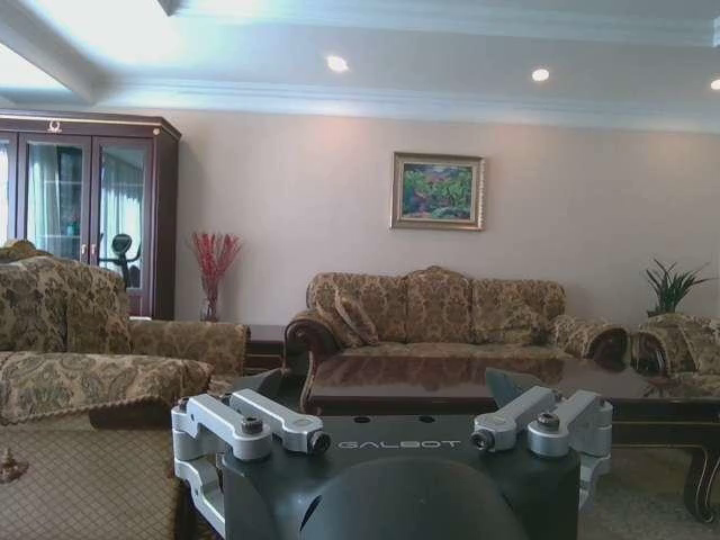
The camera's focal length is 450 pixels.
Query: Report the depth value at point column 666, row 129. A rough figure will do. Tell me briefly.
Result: I'd estimate 3.8m.
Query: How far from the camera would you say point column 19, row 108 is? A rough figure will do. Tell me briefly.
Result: Somewhere near 3.5m.
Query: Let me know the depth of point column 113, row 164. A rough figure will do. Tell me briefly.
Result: About 3.2m from the camera.
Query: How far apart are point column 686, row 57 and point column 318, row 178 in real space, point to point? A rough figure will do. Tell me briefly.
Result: That's roughly 2.7m.
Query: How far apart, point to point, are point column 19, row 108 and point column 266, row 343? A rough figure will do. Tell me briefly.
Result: roughly 2.9m
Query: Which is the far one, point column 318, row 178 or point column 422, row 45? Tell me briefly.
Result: The more distant is point column 318, row 178.
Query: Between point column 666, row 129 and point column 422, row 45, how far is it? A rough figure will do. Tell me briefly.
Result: Looks like 2.4m.
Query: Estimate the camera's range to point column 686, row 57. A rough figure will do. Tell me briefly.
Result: The camera is 3.0m from point column 686, row 57.
